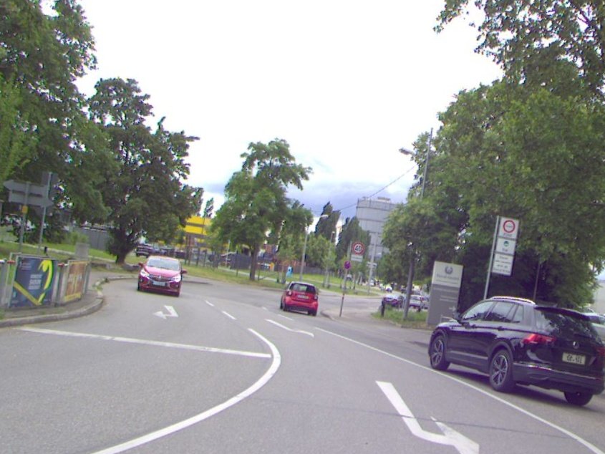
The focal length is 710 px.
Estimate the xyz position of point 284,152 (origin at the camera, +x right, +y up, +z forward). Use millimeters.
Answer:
(-1385, 6446, 65373)

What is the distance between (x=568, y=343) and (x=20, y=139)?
75.9 ft

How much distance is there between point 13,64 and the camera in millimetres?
36519

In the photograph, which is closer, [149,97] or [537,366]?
[537,366]

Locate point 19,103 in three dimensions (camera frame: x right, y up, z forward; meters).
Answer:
(-10.24, 4.30, 28.02)

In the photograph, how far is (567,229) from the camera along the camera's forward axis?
24.7 metres

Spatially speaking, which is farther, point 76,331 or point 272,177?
point 272,177

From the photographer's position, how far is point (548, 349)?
36.0 feet

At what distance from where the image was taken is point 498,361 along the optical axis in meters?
11.9

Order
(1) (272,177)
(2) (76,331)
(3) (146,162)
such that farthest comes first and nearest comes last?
(1) (272,177) → (3) (146,162) → (2) (76,331)

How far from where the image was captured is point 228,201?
219 feet

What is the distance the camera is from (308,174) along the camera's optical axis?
67382mm

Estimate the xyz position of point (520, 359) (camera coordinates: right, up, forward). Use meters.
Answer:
(3.57, -2.06, 11.08)

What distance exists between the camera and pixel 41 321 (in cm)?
1350

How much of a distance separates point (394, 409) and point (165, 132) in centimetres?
4191

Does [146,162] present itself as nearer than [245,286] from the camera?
Yes

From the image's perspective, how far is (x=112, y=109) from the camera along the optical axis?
4946 centimetres

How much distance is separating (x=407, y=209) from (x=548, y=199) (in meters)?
11.2

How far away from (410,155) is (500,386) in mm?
26262

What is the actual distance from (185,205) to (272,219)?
61.2 feet

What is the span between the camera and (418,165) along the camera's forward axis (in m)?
39.2

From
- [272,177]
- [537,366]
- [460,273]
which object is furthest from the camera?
[272,177]

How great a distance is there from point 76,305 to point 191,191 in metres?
32.2
